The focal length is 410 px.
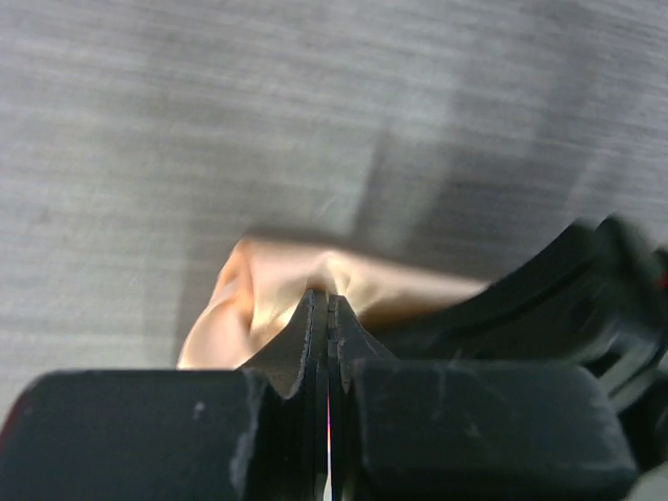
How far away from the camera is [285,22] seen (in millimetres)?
126

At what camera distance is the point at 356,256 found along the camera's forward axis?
16.8 cm

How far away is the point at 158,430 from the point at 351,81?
0.425ft

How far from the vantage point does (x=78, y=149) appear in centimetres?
13.2

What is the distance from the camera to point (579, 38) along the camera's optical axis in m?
0.144

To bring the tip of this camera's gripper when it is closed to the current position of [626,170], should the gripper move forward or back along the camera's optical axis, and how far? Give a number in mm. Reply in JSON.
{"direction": "forward", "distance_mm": 23}

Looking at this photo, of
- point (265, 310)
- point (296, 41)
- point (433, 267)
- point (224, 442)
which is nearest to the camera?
point (224, 442)

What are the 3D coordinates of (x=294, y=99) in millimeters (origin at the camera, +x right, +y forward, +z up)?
(-13, 137, 51)

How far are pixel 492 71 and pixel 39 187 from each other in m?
0.160

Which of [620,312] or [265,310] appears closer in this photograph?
[620,312]

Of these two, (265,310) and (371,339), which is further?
(265,310)

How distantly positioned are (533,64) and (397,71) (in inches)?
2.01

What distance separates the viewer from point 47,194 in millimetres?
136

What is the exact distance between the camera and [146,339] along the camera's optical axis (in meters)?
0.168

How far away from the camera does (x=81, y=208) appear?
0.140 m

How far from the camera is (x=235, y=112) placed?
0.135m

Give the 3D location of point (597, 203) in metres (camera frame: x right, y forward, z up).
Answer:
(0.114, 0.177, 0.022)

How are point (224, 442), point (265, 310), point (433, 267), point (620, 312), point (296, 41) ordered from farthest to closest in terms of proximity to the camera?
point (433, 267), point (265, 310), point (296, 41), point (620, 312), point (224, 442)

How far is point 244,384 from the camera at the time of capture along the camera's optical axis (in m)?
0.033

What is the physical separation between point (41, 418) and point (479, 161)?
15.7 cm

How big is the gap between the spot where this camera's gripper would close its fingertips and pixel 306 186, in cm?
4.3

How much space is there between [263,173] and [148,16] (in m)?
0.057

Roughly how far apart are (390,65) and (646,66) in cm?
10.0

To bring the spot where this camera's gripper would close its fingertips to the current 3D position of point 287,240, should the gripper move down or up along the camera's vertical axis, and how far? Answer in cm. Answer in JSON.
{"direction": "up", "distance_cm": 2.3}

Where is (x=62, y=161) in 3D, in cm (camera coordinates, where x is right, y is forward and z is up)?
(-8.9, 13.3, 3.0)

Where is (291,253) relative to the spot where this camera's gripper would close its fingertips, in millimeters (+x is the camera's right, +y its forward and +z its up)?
(-13, 3, 18)

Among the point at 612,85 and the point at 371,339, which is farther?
the point at 612,85
